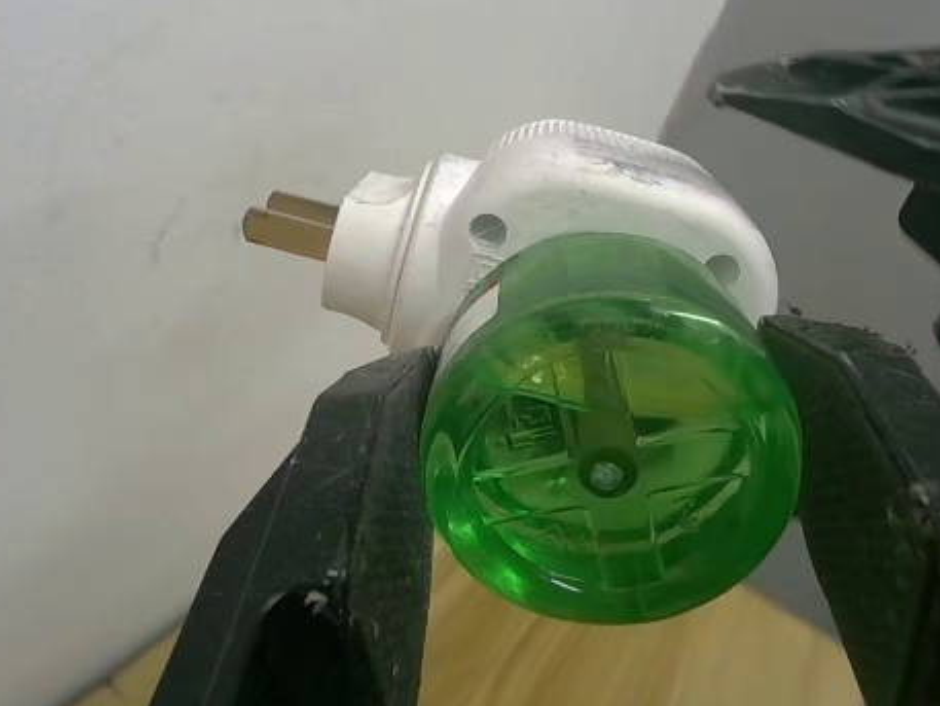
Before I pick it up, is the green translucent liquid bottle wider than 62 mm? Yes or no? -> No.
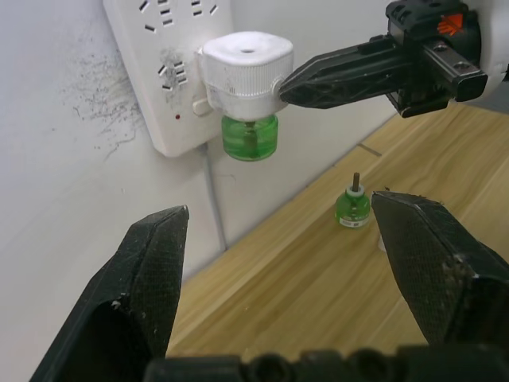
Before I pick it up, is the green bottle seen at (248,141) wider than 78 mm? Yes or no? -> No.
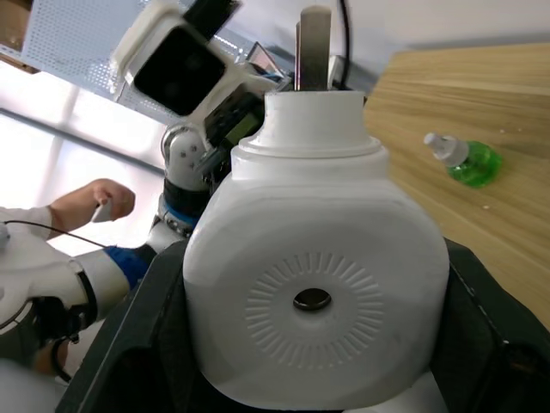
Before I pick it up, is the green liquid bottle wider than 20 mm? Yes or no? -> Yes.
